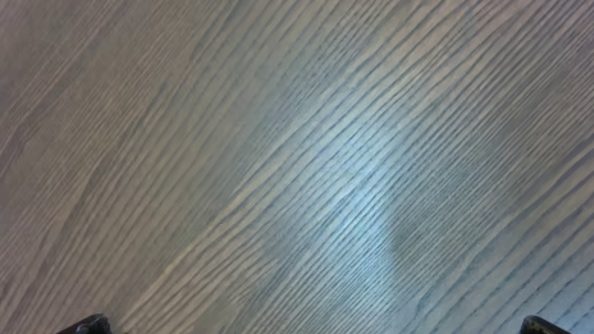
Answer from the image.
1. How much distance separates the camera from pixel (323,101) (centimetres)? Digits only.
33.3
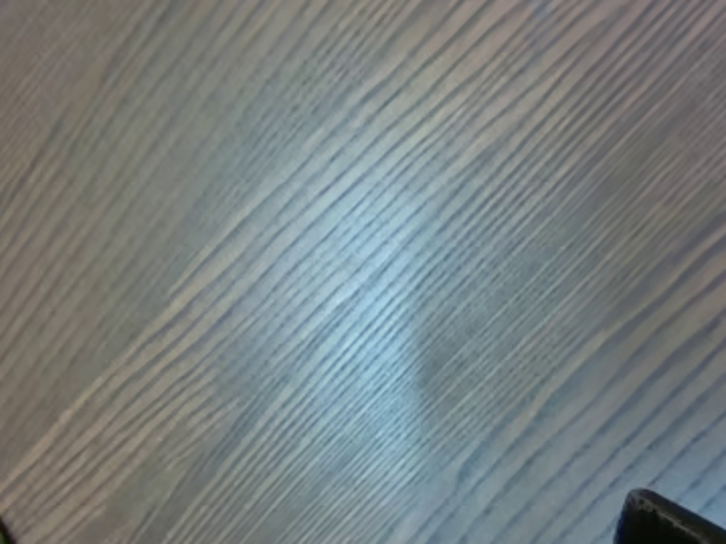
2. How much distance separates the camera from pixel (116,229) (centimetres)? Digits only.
34.9
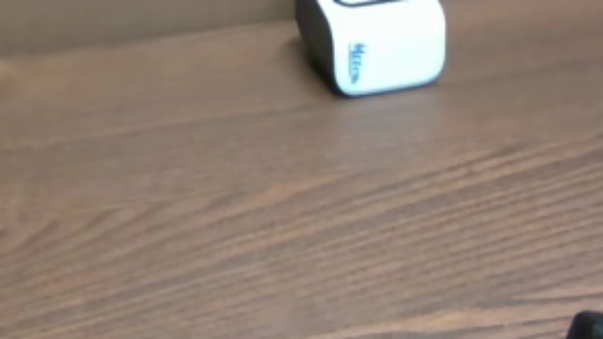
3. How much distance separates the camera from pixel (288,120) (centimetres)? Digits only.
48.3
